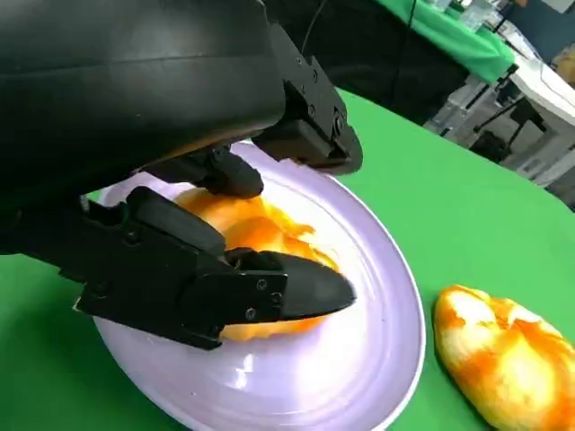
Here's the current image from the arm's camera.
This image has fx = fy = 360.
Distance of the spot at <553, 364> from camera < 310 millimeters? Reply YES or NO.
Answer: YES
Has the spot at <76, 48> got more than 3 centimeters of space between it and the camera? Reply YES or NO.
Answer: YES
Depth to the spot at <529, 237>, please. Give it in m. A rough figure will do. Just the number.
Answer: 0.43
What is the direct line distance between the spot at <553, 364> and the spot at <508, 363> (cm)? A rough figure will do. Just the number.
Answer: 3
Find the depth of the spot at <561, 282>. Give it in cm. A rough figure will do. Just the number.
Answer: 39
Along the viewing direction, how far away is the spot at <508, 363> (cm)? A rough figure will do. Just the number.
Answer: 21
